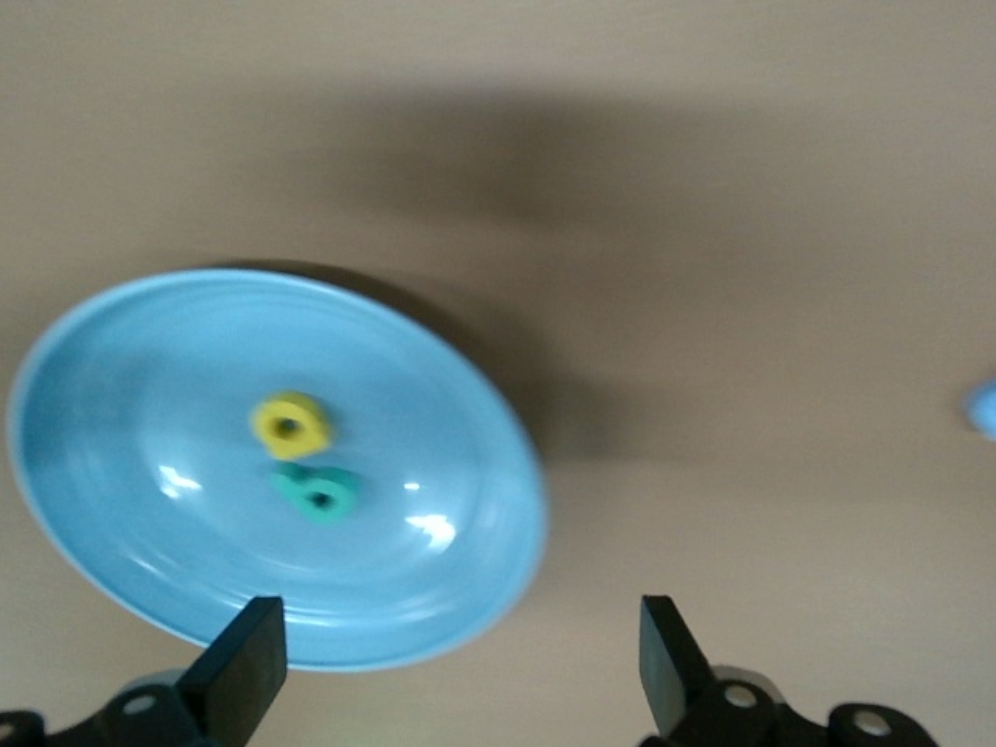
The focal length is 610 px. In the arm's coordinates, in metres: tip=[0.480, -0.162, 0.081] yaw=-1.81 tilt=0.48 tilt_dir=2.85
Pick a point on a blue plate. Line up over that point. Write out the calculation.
Blue plate: at (143, 467)
Going straight down, the gripper lands at: (479, 440)
Offset right in the image ≈ -0.139 m
Offset up in the image ≈ -0.020 m
Image right, in the arm's axes = (cos(yaw), sin(yaw)) = (cos(-1.81), sin(-1.81)) = (-0.237, -0.972)
Image up, in the arm's axes = (-sin(yaw), cos(yaw)) = (0.972, -0.237)
Move = offset right · image right + offset up · image up = -0.139 · (-0.237, -0.972) + (-0.020) · (0.972, -0.237) = (0.014, 0.140) m
New position = tip + move = (0.480, -0.162) + (0.014, 0.140) = (0.494, -0.022) m
Distance to move = √(0.014² + 0.140²) = 0.141 m
Lined up before the move (within 0.02 m)? 0.141 ≥ 0.02, so no
